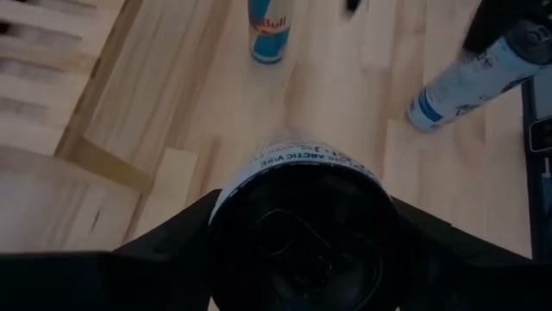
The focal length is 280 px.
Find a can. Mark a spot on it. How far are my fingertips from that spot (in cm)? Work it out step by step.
Where the fingertips would meet: pixel (303, 207), depth ≈ 11.0 cm
Can: pixel (271, 50), depth ≈ 35.9 cm
Forward = object depth - fingertip depth = 35.9 - 11.0 = 24.9 cm
Right of the fingertips ≈ -1.8 cm
Down from the fingertips ≈ -15.7 cm
Straight-line distance = √(forward² + right² + down²) = √(24.9² + (-1.8)² + (-15.7)²) = 29.5 cm
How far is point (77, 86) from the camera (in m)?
0.178
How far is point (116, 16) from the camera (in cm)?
19.6
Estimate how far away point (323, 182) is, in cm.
7.3
